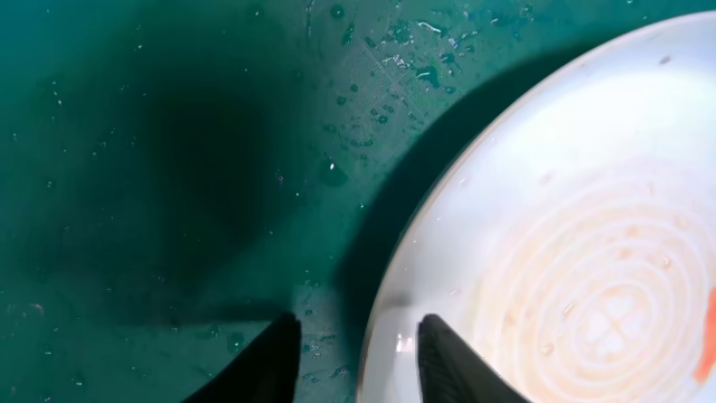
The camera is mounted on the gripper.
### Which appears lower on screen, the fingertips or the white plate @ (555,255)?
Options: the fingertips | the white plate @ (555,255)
the fingertips

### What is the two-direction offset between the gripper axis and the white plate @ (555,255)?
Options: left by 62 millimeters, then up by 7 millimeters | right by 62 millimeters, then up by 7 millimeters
right by 62 millimeters, then up by 7 millimeters

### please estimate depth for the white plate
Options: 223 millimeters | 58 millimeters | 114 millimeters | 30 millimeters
114 millimeters

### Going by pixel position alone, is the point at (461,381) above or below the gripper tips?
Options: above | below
below

